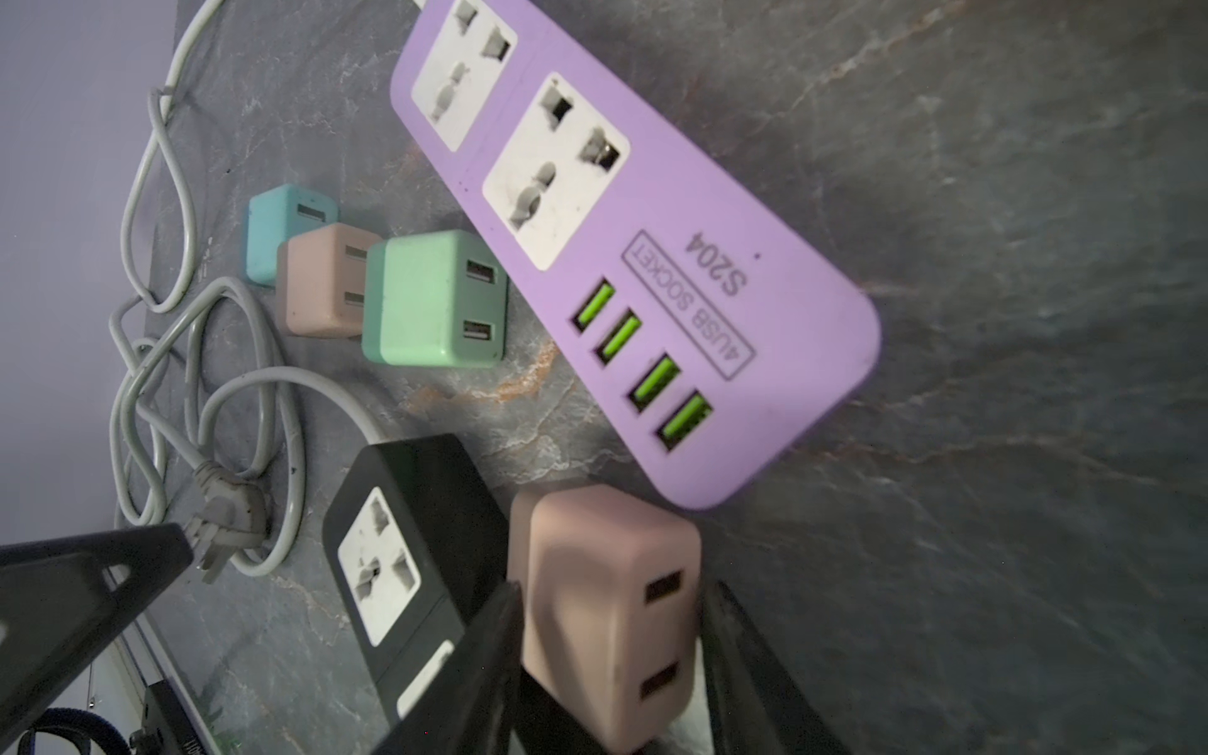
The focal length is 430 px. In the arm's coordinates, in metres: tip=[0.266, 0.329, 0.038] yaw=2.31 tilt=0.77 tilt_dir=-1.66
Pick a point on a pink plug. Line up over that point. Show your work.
Pink plug: pixel (609, 606)
Going straight down, the gripper lands at: (605, 606)
Offset right in the image ≈ 0.008 m
Offset up in the image ≈ 0.006 m
Image right, in the arm's axes = (cos(yaw), sin(yaw)) = (cos(2.31), sin(2.31)) = (-0.674, 0.739)
Image up, in the arm's axes = (-sin(yaw), cos(yaw)) = (-0.739, -0.674)
Move = offset right × image right + offset up × image up = 0.008 × (-0.674, 0.739) + 0.006 × (-0.739, -0.674) = (-0.010, 0.002) m
Target = tip + move = (0.266, 0.329) + (-0.010, 0.002) = (0.256, 0.331) m
Length of the move = √((-0.010)² + 0.002²) = 0.010 m
Lined up before the move (within 0.02 m)? 0.010 < 0.02, so yes
